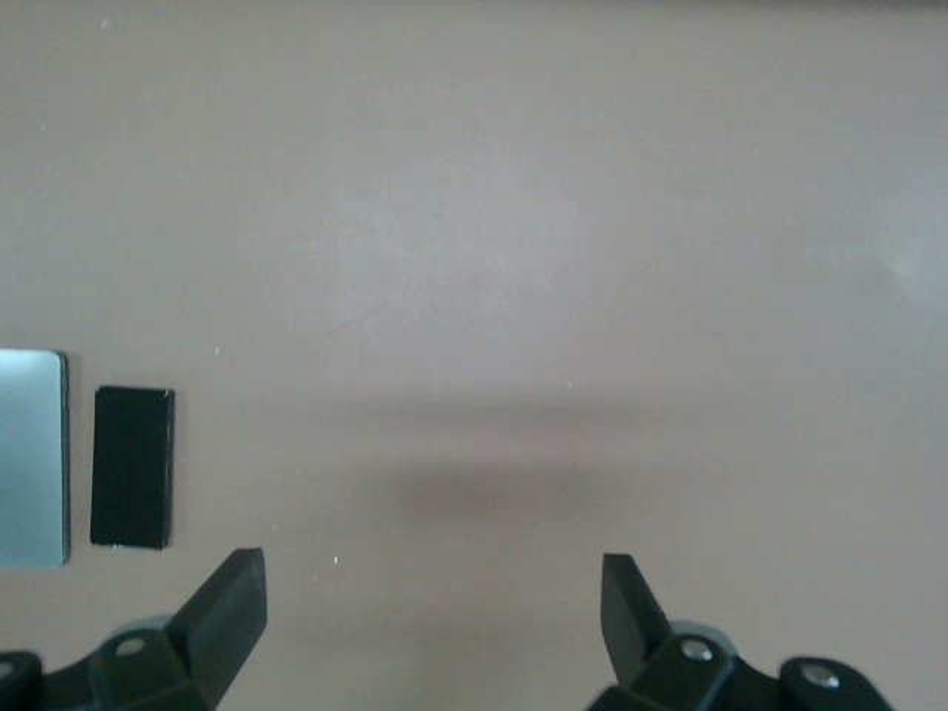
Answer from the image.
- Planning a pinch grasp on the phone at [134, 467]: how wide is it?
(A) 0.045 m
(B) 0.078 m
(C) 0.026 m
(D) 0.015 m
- B
